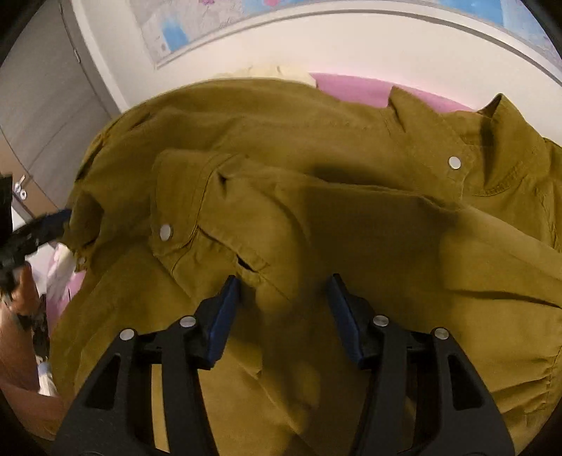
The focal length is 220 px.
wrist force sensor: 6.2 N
**Question:** the depth at point (267,120) in inches?
**Answer:** 6.5

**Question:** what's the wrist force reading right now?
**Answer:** The wrist force sensor reads 6.2 N.

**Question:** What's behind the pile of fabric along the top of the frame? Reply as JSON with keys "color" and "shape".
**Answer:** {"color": "white", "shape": "curved rim"}

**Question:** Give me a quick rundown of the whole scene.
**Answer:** A crumpled olive-brown piece of fabric with small metal snaps fills most of the view, with bits of pink cloth showing around it. Black gripper fingers reach in from the bottom, and another dark gripper-like part is visible at the left edge. A curved white rim runs behind the fabric.

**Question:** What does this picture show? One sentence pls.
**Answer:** A black gripper is positioned over a rumpled olive-brown garment or cloth with metal snaps.

**Question:** between point (381,128) and the point at (351,218) which is further from camera
**Answer:** point (381,128)

**Question:** Camera distance of point (322,84) in inches?
**Answer:** 9.4

**Question:** Compare the depth of point (224,256) and point (379,295); which is closer to the camera?
**Answer:** point (379,295)

